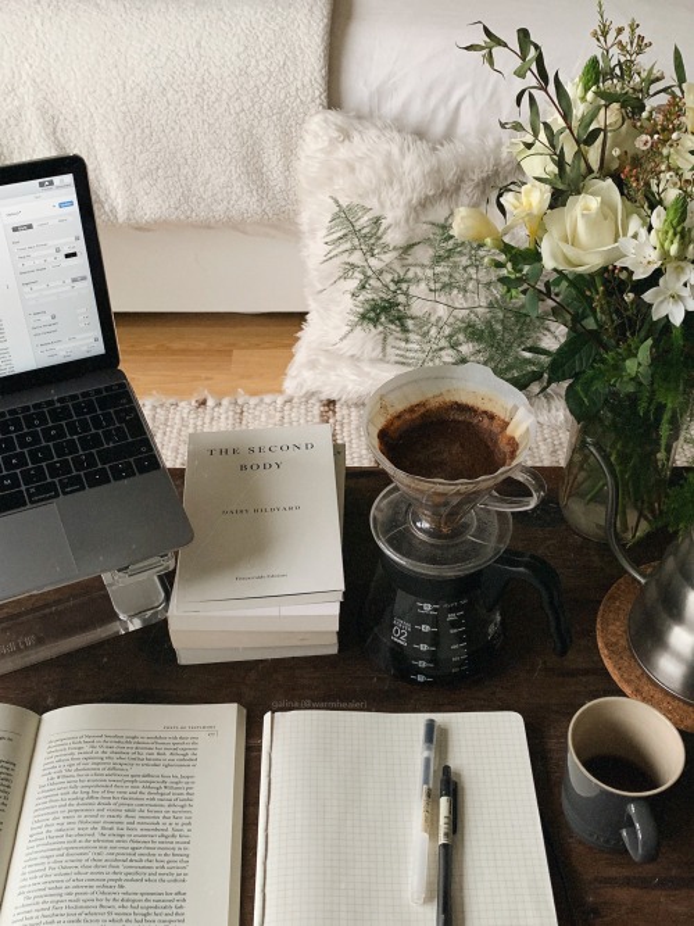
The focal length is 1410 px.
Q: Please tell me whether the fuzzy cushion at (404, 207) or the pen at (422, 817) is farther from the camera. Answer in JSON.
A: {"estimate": "fuzzy cushion"}
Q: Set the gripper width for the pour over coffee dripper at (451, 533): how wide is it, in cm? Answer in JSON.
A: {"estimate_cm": 13.6}
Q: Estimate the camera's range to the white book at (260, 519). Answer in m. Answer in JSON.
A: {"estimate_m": 1.079}
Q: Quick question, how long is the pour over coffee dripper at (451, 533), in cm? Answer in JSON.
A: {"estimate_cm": 22.7}
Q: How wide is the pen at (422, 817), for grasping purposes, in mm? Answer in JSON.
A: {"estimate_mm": 9}
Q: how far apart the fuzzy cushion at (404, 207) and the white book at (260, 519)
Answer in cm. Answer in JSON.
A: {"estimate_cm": 62.4}
